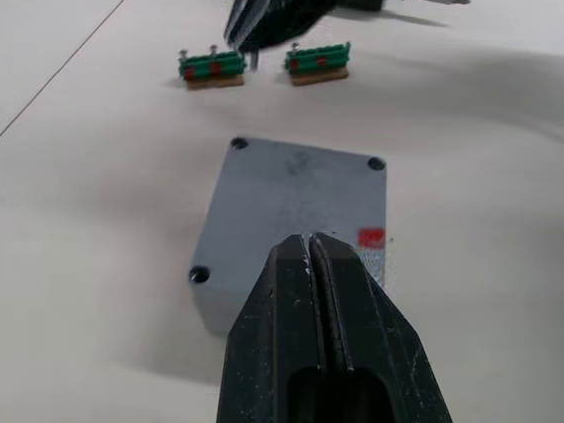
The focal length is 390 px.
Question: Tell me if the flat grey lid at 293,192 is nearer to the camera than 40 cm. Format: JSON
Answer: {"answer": true}

